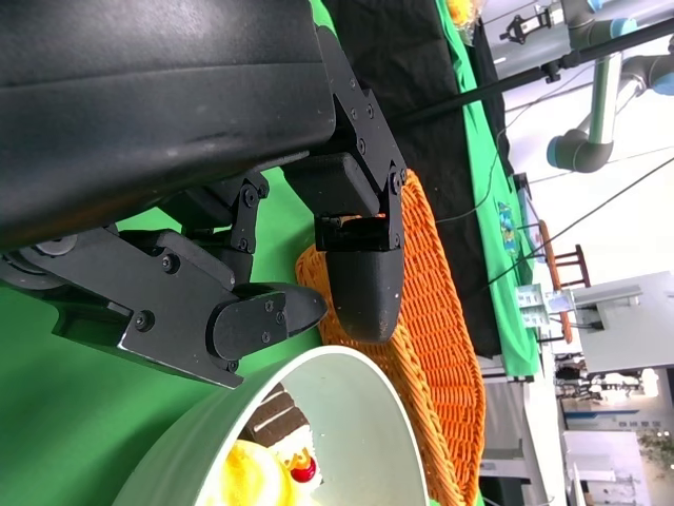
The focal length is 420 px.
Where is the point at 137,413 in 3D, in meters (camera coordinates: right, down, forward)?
(-0.105, 0.081, 0.207)

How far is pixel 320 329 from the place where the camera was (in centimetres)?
35.7

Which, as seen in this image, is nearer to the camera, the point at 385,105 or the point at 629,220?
the point at 385,105

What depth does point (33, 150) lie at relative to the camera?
0.047 m

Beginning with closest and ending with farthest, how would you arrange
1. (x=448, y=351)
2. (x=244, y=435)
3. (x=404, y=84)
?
(x=244, y=435) → (x=448, y=351) → (x=404, y=84)

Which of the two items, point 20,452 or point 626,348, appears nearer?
point 20,452

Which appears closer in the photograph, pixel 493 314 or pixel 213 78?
pixel 213 78

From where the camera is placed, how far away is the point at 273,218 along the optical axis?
33.9cm

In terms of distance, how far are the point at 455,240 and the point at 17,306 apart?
0.861m

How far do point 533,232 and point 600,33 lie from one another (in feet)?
2.258

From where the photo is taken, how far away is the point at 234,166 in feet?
0.232

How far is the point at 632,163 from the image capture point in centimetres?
195.1

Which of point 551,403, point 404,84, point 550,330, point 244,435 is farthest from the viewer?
point 551,403

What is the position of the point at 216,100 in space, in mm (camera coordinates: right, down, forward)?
(-20, -24, 64)

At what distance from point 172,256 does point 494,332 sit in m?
1.003

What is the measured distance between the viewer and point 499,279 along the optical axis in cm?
94.8

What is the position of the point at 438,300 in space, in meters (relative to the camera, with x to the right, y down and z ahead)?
(0.106, 0.053, 0.467)

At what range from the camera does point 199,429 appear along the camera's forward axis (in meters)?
0.150

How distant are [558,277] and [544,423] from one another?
0.493 meters

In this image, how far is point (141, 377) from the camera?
21.2 cm

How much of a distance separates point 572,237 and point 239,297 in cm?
232.6

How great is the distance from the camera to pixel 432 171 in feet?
2.914

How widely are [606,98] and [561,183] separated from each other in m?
0.873
